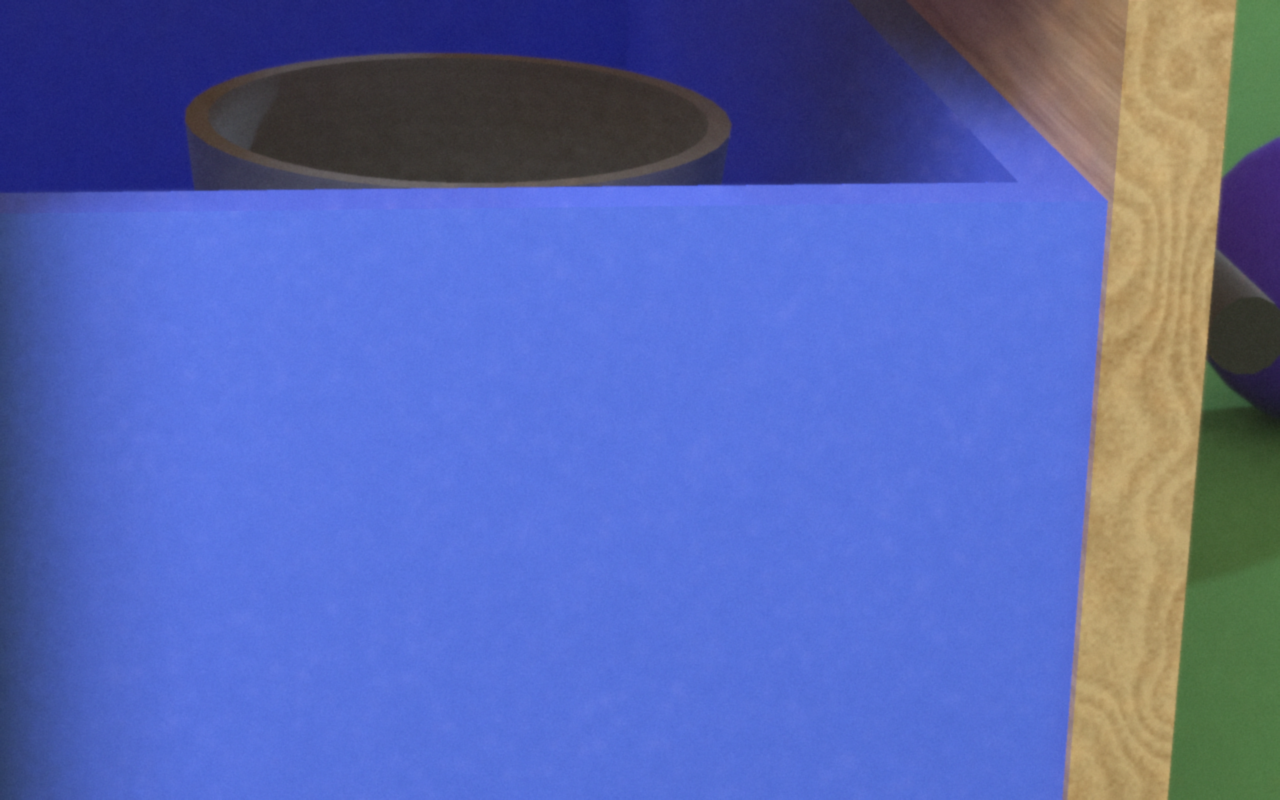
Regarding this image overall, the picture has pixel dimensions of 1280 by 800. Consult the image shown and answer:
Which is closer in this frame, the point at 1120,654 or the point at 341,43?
the point at 1120,654

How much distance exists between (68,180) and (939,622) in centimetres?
30.6

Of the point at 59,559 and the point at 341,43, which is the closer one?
the point at 59,559

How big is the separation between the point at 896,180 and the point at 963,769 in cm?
8.4

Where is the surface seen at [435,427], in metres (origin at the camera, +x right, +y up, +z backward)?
(-0.022, -0.003, -0.394)

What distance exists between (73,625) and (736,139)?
205 millimetres

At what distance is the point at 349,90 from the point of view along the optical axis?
503 mm

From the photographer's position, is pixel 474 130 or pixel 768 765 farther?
pixel 474 130

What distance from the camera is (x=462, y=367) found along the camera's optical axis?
393mm

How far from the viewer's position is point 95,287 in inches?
15.10

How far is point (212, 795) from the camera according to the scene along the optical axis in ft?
1.327

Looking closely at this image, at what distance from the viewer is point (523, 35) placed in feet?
2.229

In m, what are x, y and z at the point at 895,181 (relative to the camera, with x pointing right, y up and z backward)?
(0.033, 0.028, -0.464)

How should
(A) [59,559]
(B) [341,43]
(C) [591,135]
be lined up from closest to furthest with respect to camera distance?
(A) [59,559], (C) [591,135], (B) [341,43]

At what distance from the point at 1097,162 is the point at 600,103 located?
0.116 metres

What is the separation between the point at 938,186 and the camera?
1.317ft

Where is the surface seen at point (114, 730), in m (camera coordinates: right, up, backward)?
(-0.058, -0.036, -0.400)

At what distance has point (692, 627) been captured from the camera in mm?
407

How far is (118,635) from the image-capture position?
39.7cm

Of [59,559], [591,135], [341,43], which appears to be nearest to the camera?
[59,559]

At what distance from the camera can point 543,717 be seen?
408 millimetres

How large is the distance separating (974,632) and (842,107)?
106 millimetres

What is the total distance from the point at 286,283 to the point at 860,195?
0.208 ft
